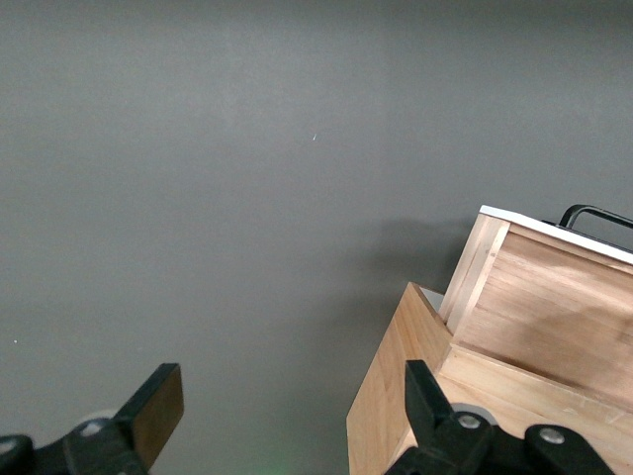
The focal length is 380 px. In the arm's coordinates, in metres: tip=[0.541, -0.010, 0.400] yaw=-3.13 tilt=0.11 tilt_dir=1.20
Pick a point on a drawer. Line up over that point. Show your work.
Drawer: pixel (554, 307)
Going straight down, the gripper lands at: (323, 232)
Gap right in the picture ≈ 0.279 m
Gap up in the picture ≈ -0.077 m
Picture right, in the arm's axes = (cos(yaw), sin(yaw)) = (cos(-3.13), sin(-3.13)) = (-1.000, -0.012)
Picture up, in the arm's axes = (-sin(yaw), cos(yaw)) = (0.012, -1.000)
Move = gap right × picture right + gap up × picture up = 0.279 × (-1.000, -0.012) + (-0.077) × (0.012, -1.000) = (-0.280, 0.074) m
New position = tip + move = (0.541, -0.010) + (-0.280, 0.074) = (0.261, 0.064) m
Distance to move = √((-0.280)² + 0.074²) = 0.290 m
Already lined up (within 0.02 m)? 0.290 ≥ 0.02, so no
